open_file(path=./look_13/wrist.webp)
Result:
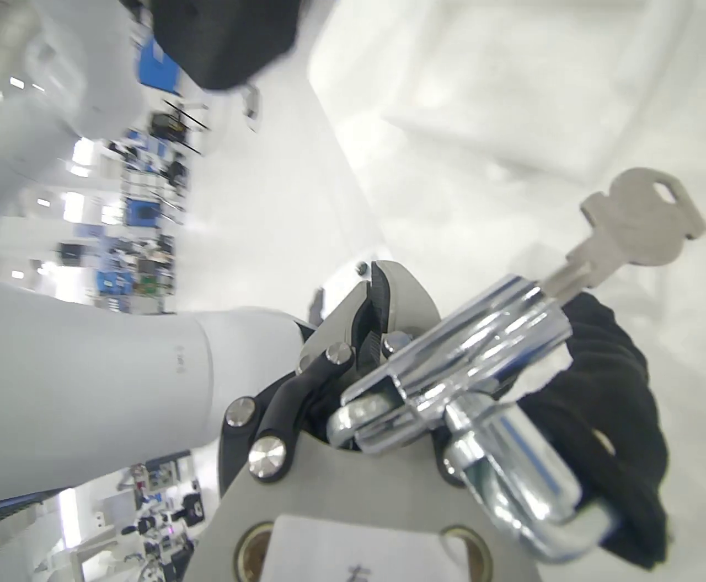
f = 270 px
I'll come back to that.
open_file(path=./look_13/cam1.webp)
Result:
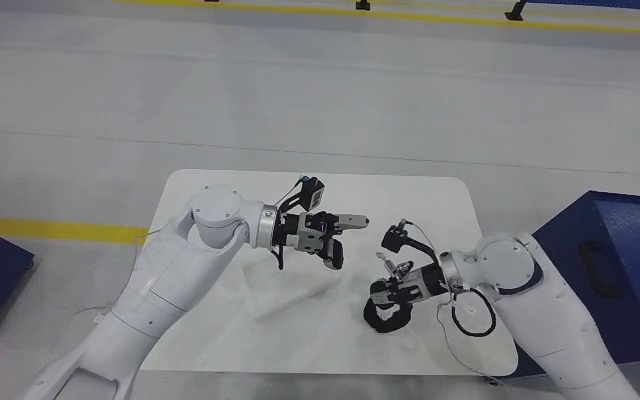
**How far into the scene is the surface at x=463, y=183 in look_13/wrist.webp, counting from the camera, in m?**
around 0.30 m

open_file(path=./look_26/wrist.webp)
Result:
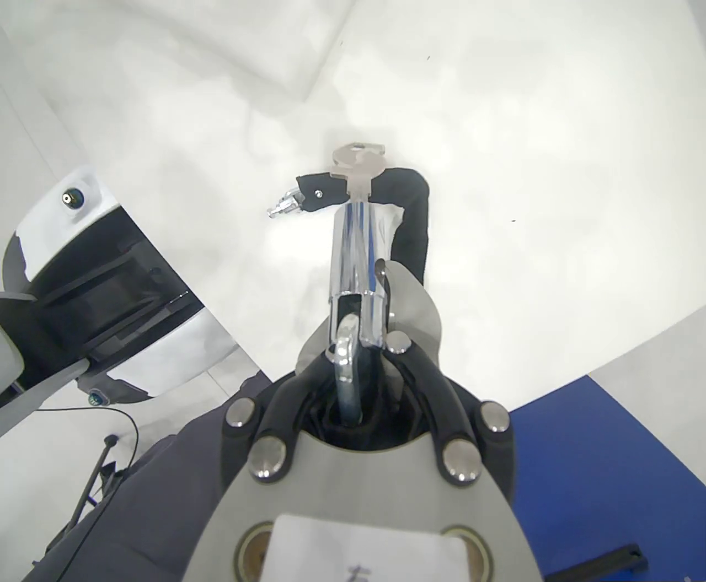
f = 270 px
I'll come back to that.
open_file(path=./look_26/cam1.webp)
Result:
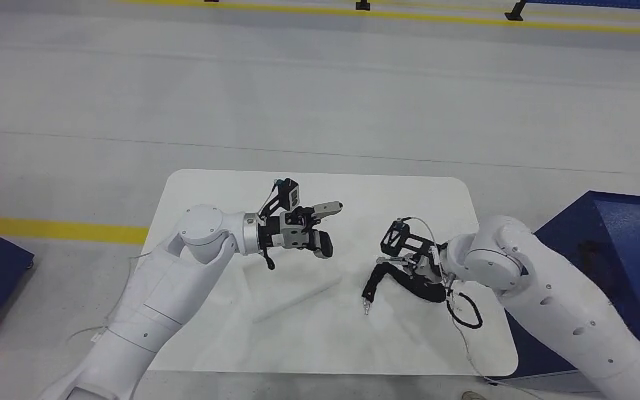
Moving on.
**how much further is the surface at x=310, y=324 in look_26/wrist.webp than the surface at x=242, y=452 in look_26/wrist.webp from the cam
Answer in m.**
around 0.24 m

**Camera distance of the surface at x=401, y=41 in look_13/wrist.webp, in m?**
around 0.36 m

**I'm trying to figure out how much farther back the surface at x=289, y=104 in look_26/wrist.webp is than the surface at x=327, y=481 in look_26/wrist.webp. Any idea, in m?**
around 0.18 m

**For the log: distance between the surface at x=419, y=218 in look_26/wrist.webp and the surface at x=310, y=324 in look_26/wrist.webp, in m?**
around 0.16 m

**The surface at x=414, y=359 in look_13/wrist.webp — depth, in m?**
around 0.06 m

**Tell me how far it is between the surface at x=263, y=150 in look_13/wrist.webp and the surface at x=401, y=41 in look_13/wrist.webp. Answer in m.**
around 2.34 m

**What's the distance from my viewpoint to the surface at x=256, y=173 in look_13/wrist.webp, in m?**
around 2.42 m

